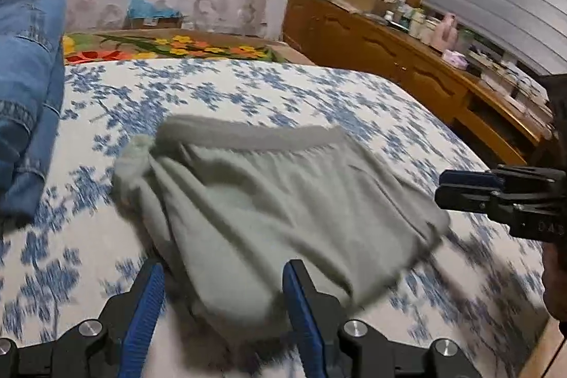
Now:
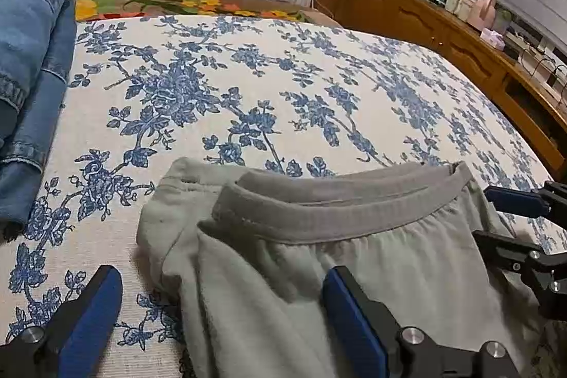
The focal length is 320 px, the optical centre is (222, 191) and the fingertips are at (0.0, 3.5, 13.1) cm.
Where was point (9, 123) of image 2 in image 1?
[23, 142]
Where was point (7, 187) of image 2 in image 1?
[21, 188]
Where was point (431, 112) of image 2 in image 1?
[368, 130]
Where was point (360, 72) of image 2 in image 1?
[303, 101]
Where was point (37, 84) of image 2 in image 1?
[40, 116]
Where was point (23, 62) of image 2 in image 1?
[33, 98]
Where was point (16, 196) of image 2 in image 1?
[27, 196]
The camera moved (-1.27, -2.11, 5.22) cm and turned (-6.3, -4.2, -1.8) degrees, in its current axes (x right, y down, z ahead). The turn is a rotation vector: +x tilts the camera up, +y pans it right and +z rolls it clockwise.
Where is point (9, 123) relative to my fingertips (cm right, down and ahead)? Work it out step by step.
Match in image 1: (23, 142)
Lens distortion: large, but it has little effect on this depth
Without the rotation = (23, 142) rotated by (6.3, 4.2, 1.8) degrees = (52, 102)
Shift in x = 52 - 9 = 43 px
Pixels from centre = 52 - 222 = -170 px
Depth = (focal length * move right - pixels from centre * move ahead) / shift = (320 * (-1.27) - (-170) * 5.22) / 43 = (-406.4 - (-887.4)) / 43 = 481 / 43 = 11.2 cm
Right of the camera: about -9.1 cm
Down from the camera: about -2.9 cm
Offset = (right, down, depth) - fingertips = (-9.1, -2.9, 11.2) - (0.0, 3.5, 13.1) = (-9.1, -6.4, -1.9) cm
Would closing now pinch that exact spot? no
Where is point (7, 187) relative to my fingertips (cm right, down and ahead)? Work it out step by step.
Match in image 1: (21, 188)
Lens distortion: large, but it has little effect on this depth
Without the rotation = (21, 188) rotated by (6.3, 4.2, 1.8) degrees = (52, 148)
Shift in x = 52 - 7 = 45 px
Pixels from centre = 52 - 222 = -170 px
Depth = (focal length * move right - pixels from centre * move ahead) / shift = (320 * (-1.27) - (-170) * 5.22) / 45 = (-406.4 - (-887.4)) / 45 = 481 / 45 = 10.7 cm
Right of the camera: about -8.6 cm
Down from the camera: about -0.2 cm
Offset = (right, down, depth) - fingertips = (-8.6, -0.2, 10.7) - (0.0, 3.5, 13.1) = (-8.6, -3.7, -2.4) cm
Would closing now pinch that exact spot? no
